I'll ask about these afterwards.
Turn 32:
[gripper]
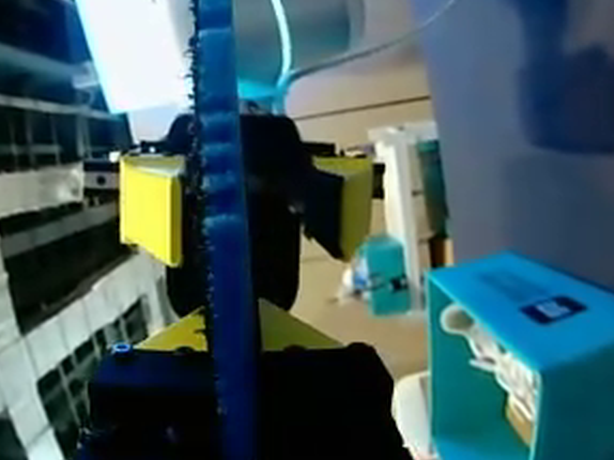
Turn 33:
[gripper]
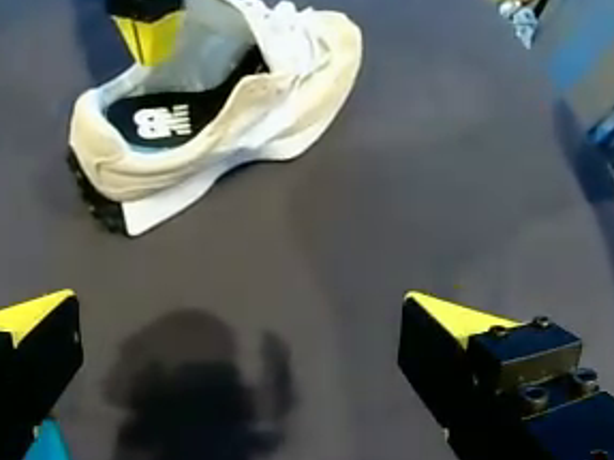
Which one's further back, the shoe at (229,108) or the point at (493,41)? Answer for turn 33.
The point at (493,41)

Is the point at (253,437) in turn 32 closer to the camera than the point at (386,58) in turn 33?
Yes

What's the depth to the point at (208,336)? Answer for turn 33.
About 337mm

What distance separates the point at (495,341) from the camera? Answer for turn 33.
About 86mm

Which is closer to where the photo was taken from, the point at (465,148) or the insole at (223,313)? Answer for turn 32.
The insole at (223,313)

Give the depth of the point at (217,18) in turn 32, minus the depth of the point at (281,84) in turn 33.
-240mm

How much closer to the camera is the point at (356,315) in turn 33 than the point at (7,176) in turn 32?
3869mm

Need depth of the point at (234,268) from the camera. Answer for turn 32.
About 73mm

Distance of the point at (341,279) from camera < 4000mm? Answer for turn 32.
Yes

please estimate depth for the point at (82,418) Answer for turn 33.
About 294mm

